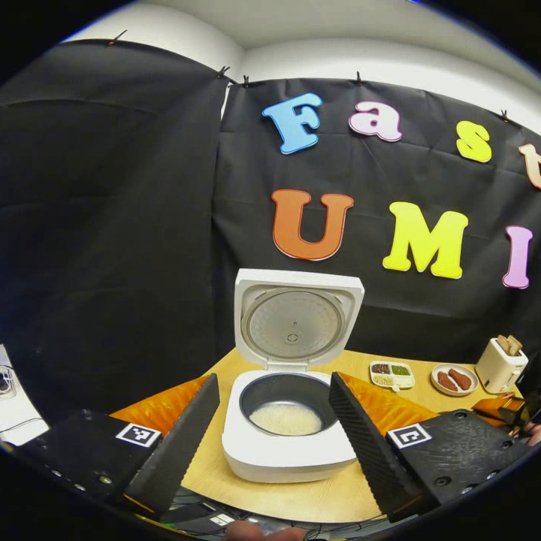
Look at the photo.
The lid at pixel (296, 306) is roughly 22.1 centimeters across.
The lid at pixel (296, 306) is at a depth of 41.3 centimeters.
